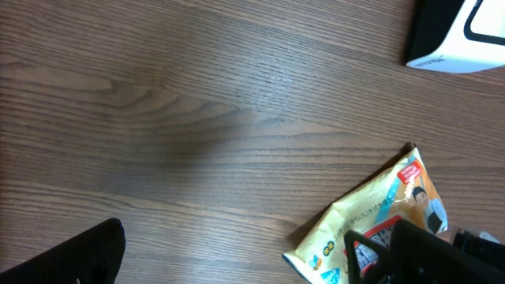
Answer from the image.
**How far to the side of the end effector does the packet near [398, 196] lie?
(A) 18.8 cm right
(B) 18.8 cm left**
(A)

**From the fingertips, how far forward (along the gripper axis) is the packet near [398, 196]?
(A) 42.5 cm
(B) 19.4 cm
(C) 4.0 cm
(D) 8.8 cm**
(B)

